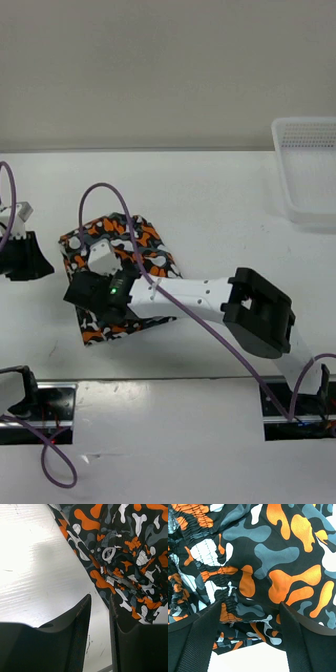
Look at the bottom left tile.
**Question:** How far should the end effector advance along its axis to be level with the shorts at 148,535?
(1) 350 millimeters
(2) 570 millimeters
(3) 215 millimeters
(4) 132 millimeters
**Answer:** 4

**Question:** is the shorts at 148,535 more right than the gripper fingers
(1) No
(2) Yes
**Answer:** 2

